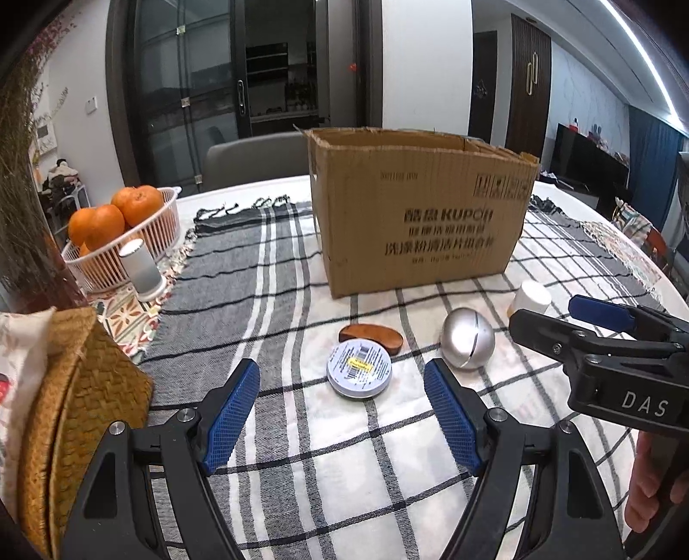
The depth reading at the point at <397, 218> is 22 centimeters.
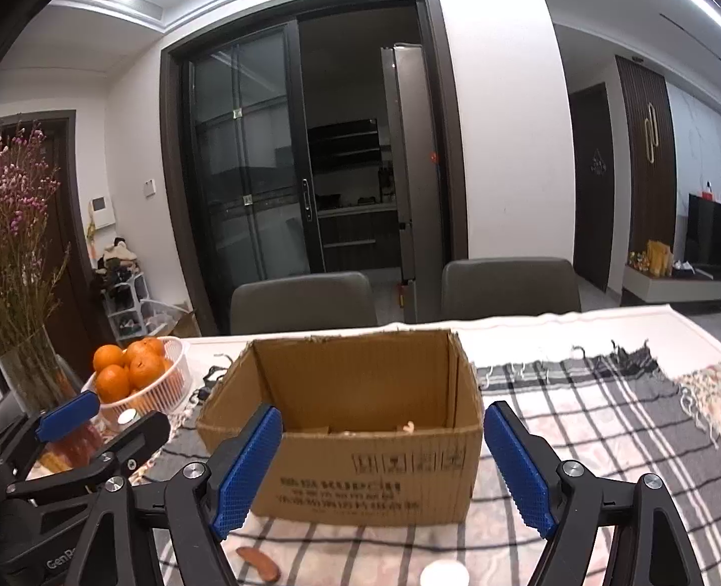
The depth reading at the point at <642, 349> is 41 centimeters.
